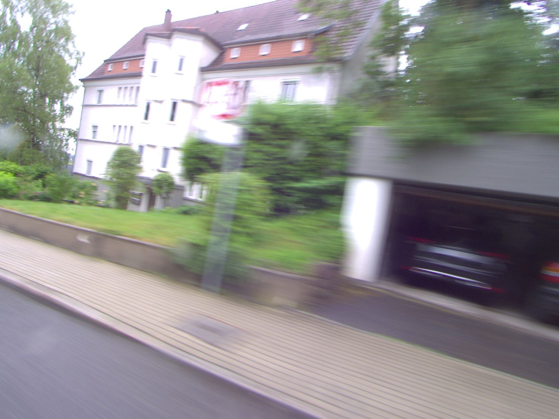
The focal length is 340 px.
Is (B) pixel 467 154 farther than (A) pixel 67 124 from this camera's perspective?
No

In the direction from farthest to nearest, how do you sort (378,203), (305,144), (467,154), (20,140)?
(20,140)
(305,144)
(378,203)
(467,154)

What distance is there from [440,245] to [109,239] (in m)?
6.62

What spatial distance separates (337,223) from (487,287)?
292cm

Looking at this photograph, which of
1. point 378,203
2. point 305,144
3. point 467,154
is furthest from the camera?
point 305,144

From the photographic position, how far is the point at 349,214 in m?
7.01

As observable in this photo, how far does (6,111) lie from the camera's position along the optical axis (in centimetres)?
2518

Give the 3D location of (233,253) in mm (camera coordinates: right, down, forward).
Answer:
(-753, 694, 5544)

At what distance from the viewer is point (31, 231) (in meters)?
8.41

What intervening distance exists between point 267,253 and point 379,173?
2562 millimetres

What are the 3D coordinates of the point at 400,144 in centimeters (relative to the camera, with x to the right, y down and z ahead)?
(191, -99, 564)

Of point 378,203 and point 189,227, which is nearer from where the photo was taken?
point 378,203

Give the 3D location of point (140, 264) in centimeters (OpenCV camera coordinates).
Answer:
(-263, 100, 638)

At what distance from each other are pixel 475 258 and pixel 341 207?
263 centimetres

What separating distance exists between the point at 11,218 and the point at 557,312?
41.6 ft

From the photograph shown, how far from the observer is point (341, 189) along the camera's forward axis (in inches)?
307

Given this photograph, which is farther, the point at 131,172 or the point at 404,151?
the point at 131,172

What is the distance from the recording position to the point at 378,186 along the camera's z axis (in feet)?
21.4

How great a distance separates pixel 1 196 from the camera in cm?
1320

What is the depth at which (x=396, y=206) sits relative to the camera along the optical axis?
8255mm

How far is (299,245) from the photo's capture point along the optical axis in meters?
6.32

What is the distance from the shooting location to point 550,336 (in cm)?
542

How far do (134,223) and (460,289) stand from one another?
7689 mm
